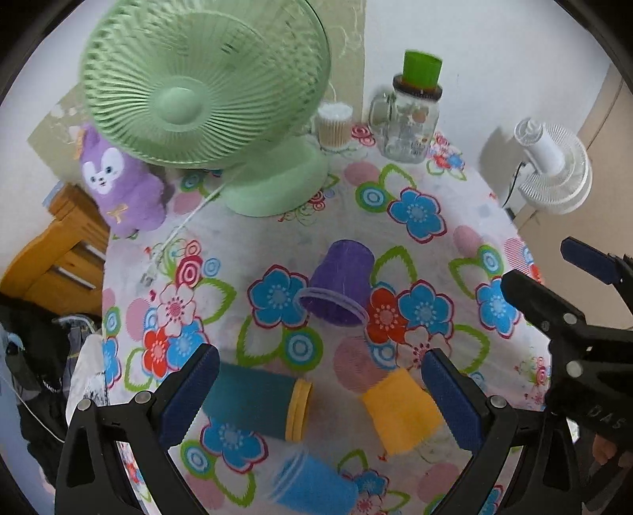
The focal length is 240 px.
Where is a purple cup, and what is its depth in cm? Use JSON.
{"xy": [337, 294], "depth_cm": 20.5}
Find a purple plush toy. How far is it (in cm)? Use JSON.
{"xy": [126, 192], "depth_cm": 26.1}
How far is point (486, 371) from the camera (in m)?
0.229
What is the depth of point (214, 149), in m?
0.174
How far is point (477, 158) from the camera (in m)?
0.583
